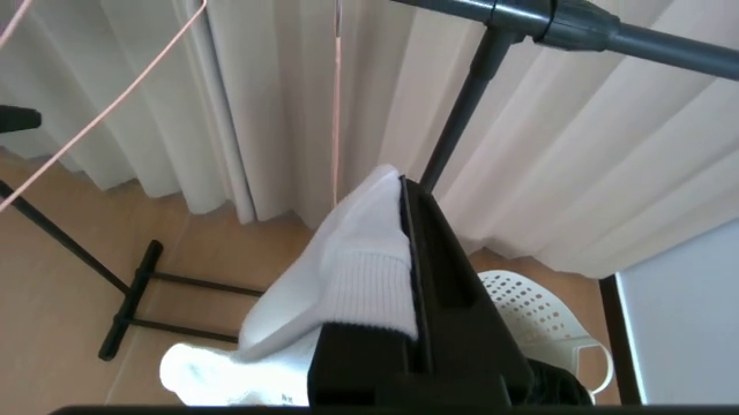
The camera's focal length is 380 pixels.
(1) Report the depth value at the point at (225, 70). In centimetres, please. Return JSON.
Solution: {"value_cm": 80.9}
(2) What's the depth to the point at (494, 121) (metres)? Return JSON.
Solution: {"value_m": 0.850}
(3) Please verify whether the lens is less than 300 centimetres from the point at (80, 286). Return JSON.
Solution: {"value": true}
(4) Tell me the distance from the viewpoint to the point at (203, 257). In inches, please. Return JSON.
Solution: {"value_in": 53.0}
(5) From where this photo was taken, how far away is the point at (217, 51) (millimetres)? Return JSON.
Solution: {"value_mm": 769}
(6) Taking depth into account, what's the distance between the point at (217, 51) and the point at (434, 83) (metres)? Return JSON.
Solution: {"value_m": 0.471}
